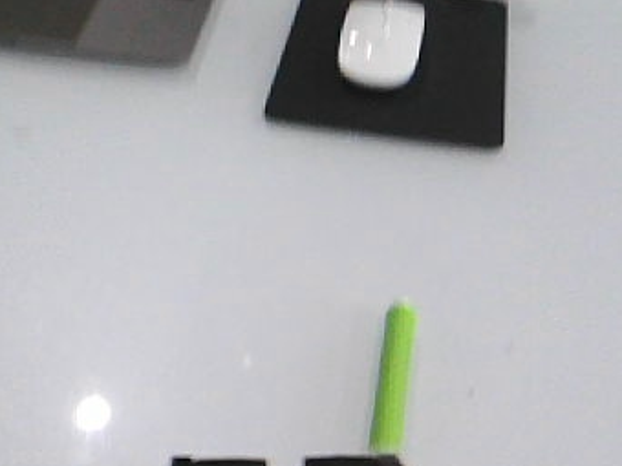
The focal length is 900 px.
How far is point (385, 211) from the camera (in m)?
0.56
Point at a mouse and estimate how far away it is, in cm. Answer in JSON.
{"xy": [379, 42], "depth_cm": 63.8}
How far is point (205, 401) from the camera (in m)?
0.46
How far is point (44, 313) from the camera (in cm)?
49.3
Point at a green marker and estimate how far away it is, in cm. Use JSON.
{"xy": [388, 430], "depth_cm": 44.3}
